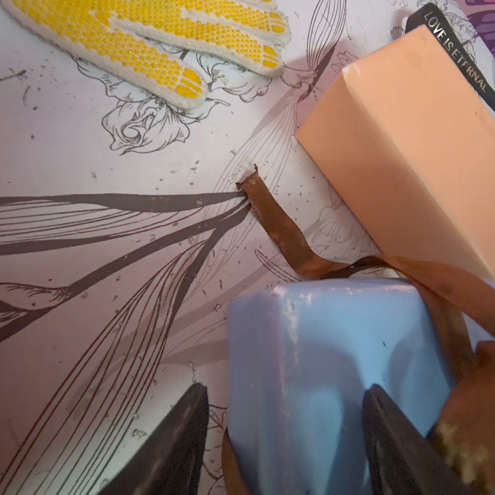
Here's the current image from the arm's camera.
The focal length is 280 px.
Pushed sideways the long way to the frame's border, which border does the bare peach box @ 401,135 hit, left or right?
left
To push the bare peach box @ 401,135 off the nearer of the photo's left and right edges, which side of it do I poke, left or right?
left
